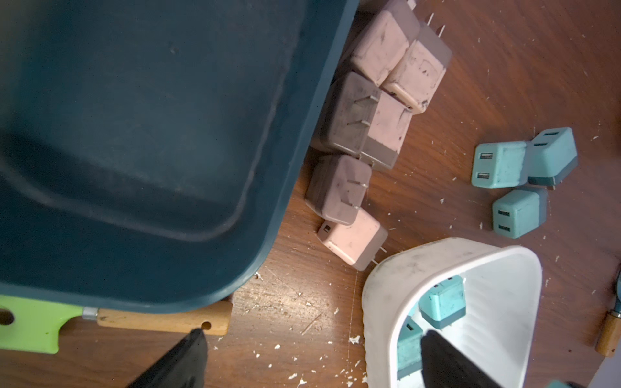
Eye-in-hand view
Q: Distance from the jaw tips to the dark teal box at column 134, row 134 along the approach axis?
A: Looks like 76 millimetres.
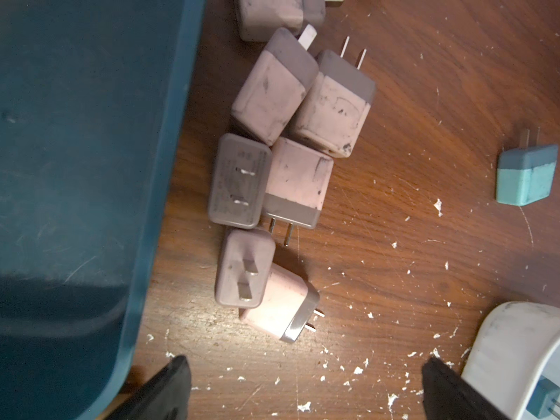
Q: Distance from the jaw tips to the dark teal box at column 58, row 145 along the approach axis?
A: Looks like 65 millimetres.
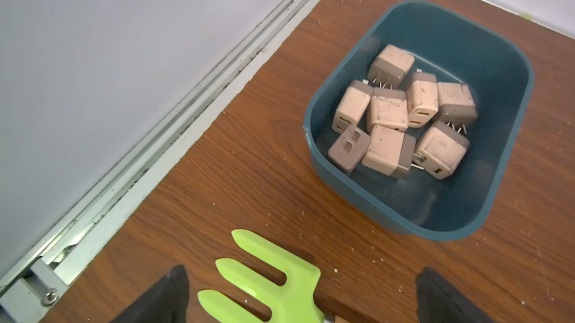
Q: Distance from the jaw tips to the green hand fork at column 271, row 285 along the approach axis?
A: Looks like 58 millimetres.
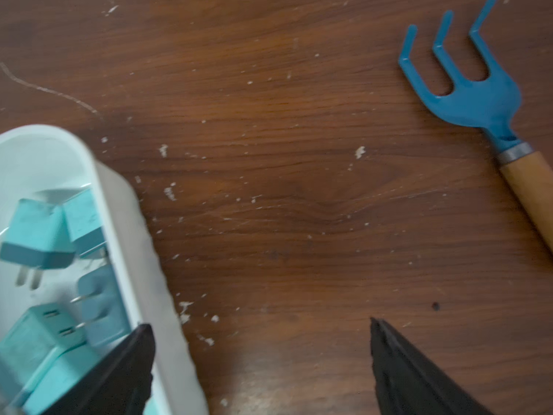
Q: Distance from the jaw tips to the blue hand fork at column 479, row 98 along the approach axis?
A: Looks like 142 millimetres.
